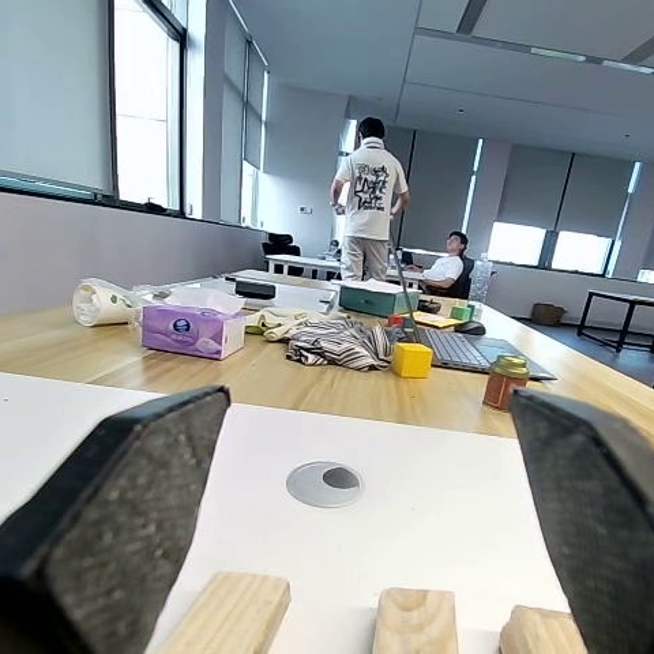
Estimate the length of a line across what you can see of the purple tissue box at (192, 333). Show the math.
True span: about 6.5 cm
Opposite edges: (189, 355), (196, 308)
Span in pixels = sqrt((196 - 189)^2 + (355 - 308)^2) = 48 px
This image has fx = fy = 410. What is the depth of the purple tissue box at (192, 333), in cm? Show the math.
Depth = focal length * true span / span in pixels = 410 * 6.5 / 48 = 55.5 cm
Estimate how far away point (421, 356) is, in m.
0.604
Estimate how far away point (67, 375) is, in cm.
43.8
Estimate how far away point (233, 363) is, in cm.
55.8
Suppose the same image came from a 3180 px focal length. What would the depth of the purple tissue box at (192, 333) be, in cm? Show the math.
Depth = focal length * true span / span in pixels = 3180 * 6.5 / 48 = 430.6 cm
